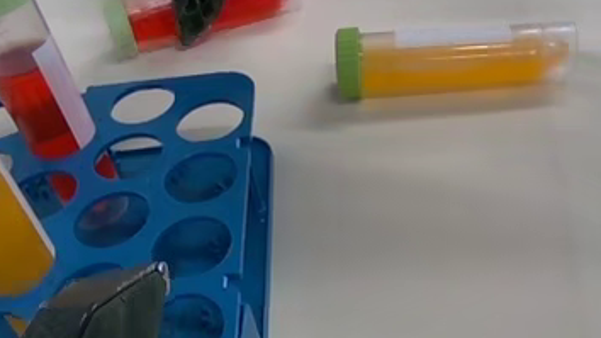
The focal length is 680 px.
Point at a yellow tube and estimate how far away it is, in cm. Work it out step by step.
Position in the image: (437, 58)
Edge pixels: (336, 64), (569, 59)
Apparent size = sqrt((569 - 336)^2 + (64 - 59)^2) = 233 px
Actual size: about 11.4 cm
Distance from the camera = focal length * actual size / apparent size = 680 * 11.4 / 233 = 33.3 cm
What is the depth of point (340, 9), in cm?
40.2
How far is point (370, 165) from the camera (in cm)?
30.8
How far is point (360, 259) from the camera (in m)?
0.271
